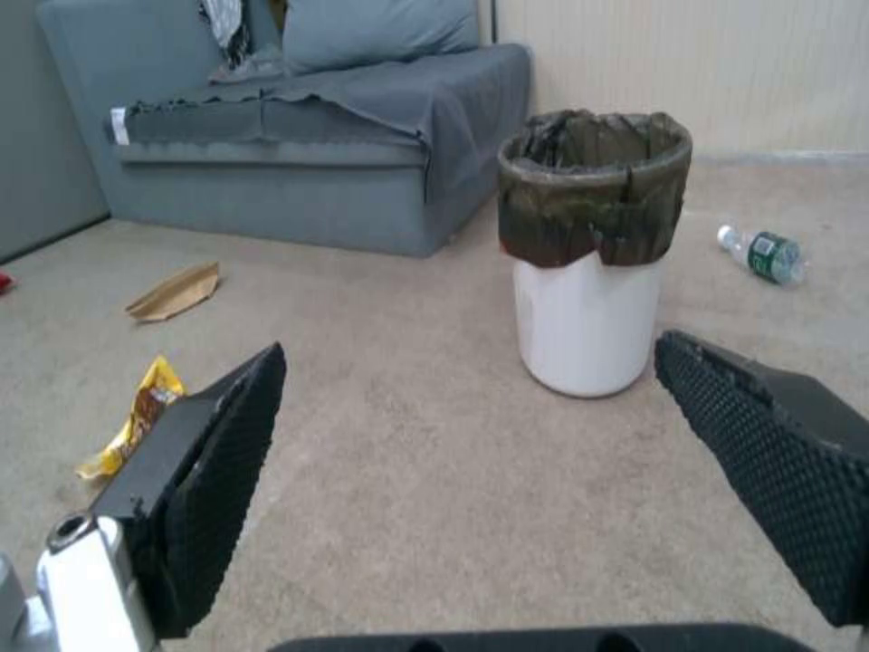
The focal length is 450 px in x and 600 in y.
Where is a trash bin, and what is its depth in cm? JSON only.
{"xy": [589, 184], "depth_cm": 51.0}
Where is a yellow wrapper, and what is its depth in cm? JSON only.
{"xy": [161, 386], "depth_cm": 69.2}
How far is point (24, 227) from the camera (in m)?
1.437
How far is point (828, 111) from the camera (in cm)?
120.8
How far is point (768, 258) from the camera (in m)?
0.788
